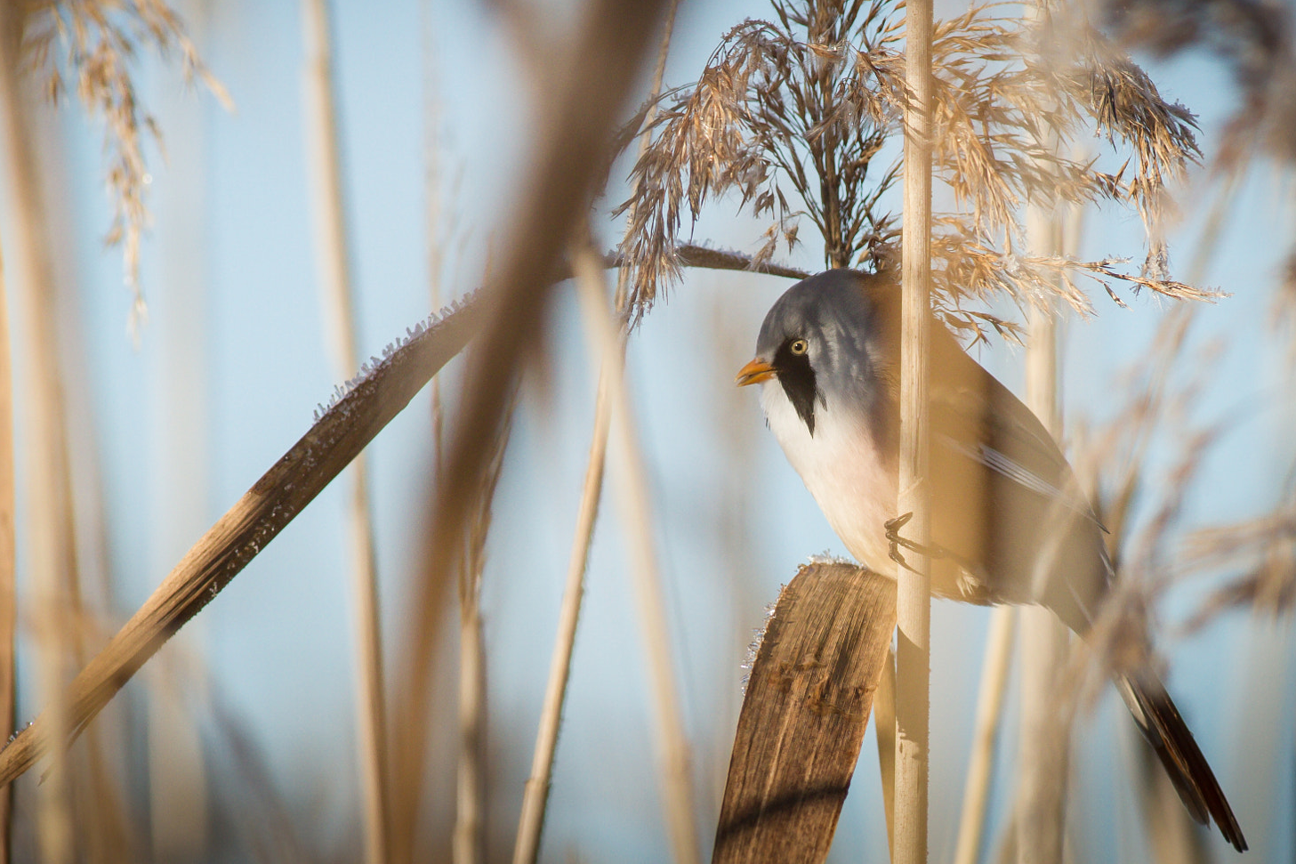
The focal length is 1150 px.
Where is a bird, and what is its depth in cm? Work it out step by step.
Location: (969, 483)
Endpoints: (777, 302), (1242, 850)
Size in pixels = √((1242 − 777)² + (850 − 302)²) = 719 px
Real size ≈ 14.0 cm
Depth = focal length × real size ÷ size in pixels = 1150 × 14.0 ÷ 719 = 22.4 cm
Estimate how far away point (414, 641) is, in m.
0.082
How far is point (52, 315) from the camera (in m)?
0.139
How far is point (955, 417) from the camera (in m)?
0.229
